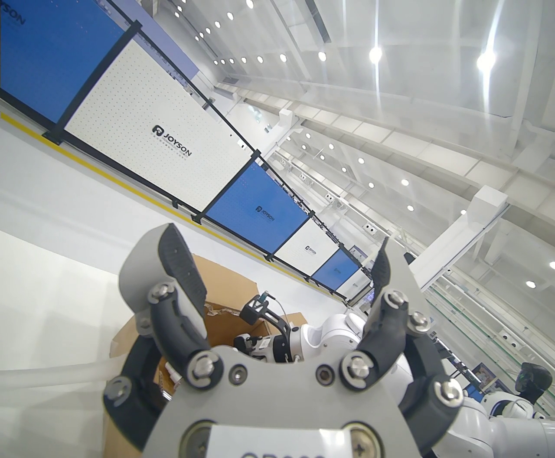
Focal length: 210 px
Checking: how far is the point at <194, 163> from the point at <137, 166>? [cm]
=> Best guess: 55.3 cm.
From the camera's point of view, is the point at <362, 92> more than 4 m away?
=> yes
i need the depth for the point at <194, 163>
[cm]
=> About 226.2 cm.
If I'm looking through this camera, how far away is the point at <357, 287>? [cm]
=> It's roughly 623.3 cm from the lens.
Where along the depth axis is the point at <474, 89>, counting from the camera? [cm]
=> Looks like 523.3 cm.
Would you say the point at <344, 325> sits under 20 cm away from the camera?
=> no
